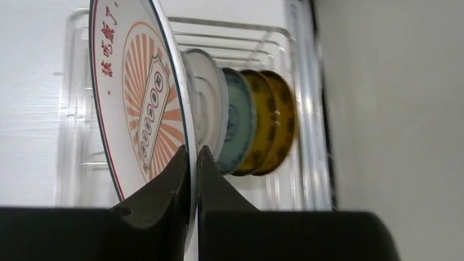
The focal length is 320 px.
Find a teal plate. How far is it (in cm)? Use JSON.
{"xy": [242, 124], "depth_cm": 42.4}
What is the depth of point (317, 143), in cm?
61.7
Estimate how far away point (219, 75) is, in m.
0.36
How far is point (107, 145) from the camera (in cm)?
27.1
